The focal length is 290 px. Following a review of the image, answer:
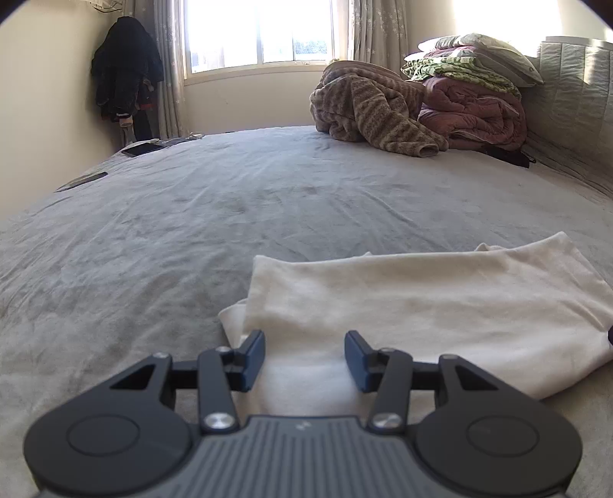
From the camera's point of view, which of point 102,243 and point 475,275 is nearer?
point 475,275

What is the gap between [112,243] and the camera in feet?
1.085

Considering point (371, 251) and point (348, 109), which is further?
point (348, 109)

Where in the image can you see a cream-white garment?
(422, 307)

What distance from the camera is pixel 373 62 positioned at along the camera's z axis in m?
1.958

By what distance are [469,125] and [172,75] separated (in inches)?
88.69

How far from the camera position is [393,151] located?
745mm

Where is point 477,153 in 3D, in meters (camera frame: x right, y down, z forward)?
(0.639, -0.425, 0.842)

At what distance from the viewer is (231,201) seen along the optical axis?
1.398 ft

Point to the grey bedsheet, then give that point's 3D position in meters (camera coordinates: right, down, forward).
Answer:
(192,230), at (-0.140, -0.050, 0.342)

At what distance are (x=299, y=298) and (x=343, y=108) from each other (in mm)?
874

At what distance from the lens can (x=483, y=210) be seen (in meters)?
0.392

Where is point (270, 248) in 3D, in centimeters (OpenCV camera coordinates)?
(-3.4, -2.3, 30.1)

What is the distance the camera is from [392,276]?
0.720ft

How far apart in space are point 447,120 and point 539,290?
94.7cm

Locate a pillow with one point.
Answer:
[504,63]

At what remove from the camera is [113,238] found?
34.5cm

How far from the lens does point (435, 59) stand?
933 millimetres

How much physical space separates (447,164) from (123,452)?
804 mm

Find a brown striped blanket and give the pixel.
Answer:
[368,111]

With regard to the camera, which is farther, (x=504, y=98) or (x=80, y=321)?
(x=504, y=98)

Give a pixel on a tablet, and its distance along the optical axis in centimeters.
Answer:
[140, 148], 122.4 centimeters
